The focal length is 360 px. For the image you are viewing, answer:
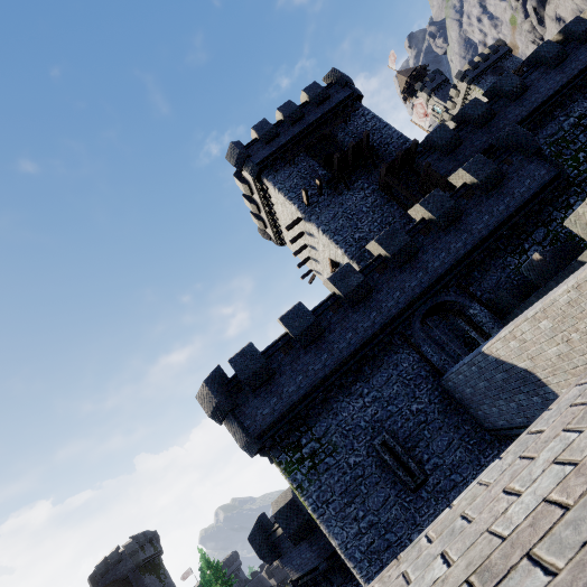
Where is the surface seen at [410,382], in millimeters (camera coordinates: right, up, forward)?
(5238, -3969, 15539)

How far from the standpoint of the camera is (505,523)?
939 millimetres

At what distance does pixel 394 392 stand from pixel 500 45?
76.5 metres

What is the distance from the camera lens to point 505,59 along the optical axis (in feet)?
212

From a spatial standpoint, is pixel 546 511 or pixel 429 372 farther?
pixel 429 372

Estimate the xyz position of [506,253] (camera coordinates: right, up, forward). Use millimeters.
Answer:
(10397, 1909, 17205)

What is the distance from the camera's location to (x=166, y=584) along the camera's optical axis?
5165 cm

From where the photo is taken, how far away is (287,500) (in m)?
17.5

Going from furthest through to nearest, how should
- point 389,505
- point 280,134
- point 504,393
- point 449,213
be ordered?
point 280,134 → point 449,213 → point 389,505 → point 504,393

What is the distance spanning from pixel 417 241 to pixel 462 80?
62.3m

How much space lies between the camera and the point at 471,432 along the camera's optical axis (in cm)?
1436

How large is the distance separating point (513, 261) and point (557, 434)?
61.2ft

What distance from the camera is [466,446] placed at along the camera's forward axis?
1419 centimetres

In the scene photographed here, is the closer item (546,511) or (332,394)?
(546,511)

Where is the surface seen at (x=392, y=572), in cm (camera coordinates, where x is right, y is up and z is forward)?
(37, -103, 125)

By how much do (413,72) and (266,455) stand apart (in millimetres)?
86007

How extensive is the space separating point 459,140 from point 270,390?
19.2 metres

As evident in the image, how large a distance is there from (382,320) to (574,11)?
93.2 m

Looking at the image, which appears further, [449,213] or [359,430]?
[449,213]

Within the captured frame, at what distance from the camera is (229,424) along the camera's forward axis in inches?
621

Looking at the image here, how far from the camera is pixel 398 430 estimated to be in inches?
584

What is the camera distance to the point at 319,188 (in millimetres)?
25036

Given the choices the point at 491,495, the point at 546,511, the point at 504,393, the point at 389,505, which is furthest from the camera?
the point at 389,505
